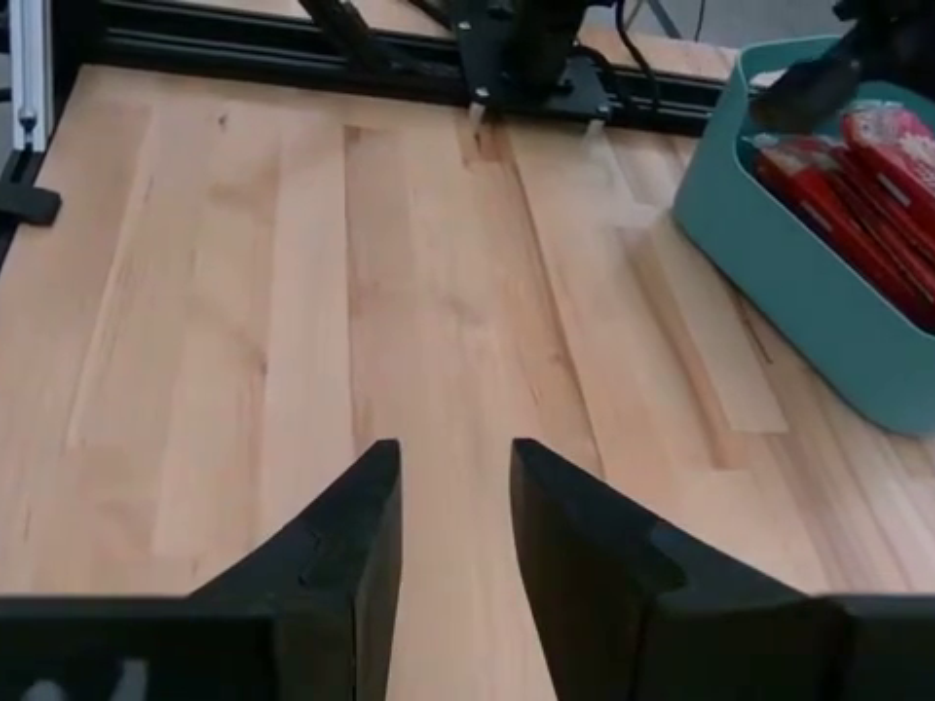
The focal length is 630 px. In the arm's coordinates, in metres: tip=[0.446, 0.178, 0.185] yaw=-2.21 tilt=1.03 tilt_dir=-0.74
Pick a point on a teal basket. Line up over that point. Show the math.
Teal basket: pixel (920, 380)
Where the gripper would land: (352, 685)
Error right in the picture ≈ 0.315 m
Error up in the picture ≈ 0.156 m
Picture right, in the arm's axes = (cos(yaw), sin(yaw)) = (cos(-2.21), sin(-2.21)) = (-0.597, -0.803)
Picture up, in the arm's axes = (-sin(yaw), cos(yaw)) = (0.803, -0.597)
Move = error right * picture right + error up * picture up = 0.315 * (-0.597, -0.803) + 0.156 * (0.803, -0.597) = (-0.063, -0.346) m
Target = tip + move = (0.446, 0.178) + (-0.063, -0.346) = (0.383, -0.168) m
Distance to move = sqrt((-0.063)^2 + (-0.346)^2) = 0.352 m
Lined up before the move (within 0.02 m)? 0.352 >= 0.02, so no
